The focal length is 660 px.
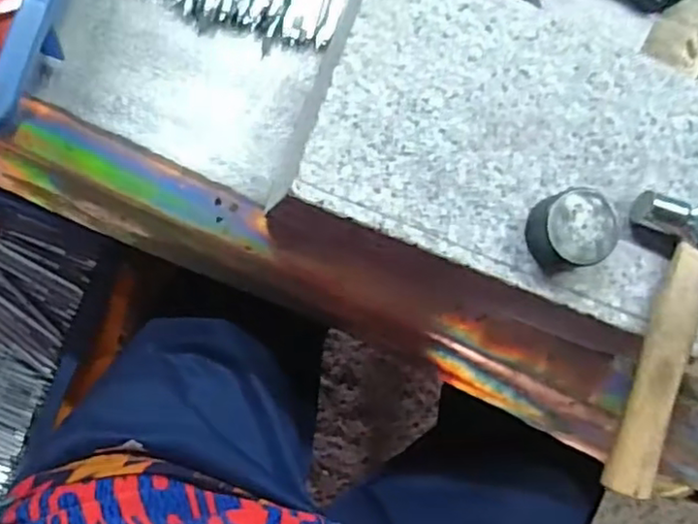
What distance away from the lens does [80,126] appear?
0.39 metres

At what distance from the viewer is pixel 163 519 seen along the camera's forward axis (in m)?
0.36

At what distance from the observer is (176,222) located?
16.11 inches

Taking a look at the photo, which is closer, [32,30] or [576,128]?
[32,30]

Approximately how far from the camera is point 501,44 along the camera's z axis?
370 mm

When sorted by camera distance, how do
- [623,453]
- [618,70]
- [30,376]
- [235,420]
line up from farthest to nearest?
[30,376], [235,420], [618,70], [623,453]

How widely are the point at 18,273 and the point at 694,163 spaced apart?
1.683ft

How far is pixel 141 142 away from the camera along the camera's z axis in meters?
0.39

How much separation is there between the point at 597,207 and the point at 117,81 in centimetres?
27.5

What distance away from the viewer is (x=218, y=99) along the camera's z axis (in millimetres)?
405

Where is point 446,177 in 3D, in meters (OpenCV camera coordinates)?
(0.047, -0.042, 0.353)

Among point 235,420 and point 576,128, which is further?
point 235,420

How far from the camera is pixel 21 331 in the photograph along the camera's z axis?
0.56 metres

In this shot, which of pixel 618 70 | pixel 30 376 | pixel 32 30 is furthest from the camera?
pixel 30 376

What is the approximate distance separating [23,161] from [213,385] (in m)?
0.19

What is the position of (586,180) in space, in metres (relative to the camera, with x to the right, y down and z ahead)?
(0.121, -0.040, 0.373)

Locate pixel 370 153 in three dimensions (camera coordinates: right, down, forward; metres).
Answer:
(0.009, -0.053, 0.344)

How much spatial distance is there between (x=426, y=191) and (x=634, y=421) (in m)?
0.16

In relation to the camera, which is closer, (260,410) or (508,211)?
(508,211)

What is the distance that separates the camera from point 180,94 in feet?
1.31

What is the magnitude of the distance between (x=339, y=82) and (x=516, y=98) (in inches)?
3.69

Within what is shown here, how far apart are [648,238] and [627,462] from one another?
11.7 cm

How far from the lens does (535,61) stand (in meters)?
0.37
